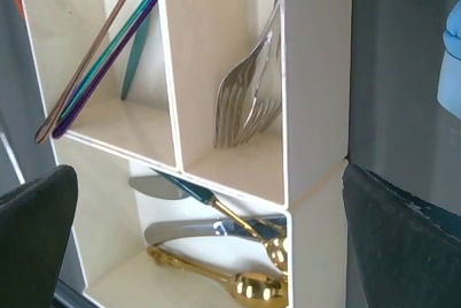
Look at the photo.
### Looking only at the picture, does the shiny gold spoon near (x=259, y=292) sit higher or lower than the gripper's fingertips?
lower

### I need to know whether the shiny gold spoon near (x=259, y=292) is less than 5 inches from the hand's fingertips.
no

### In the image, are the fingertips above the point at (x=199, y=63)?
no

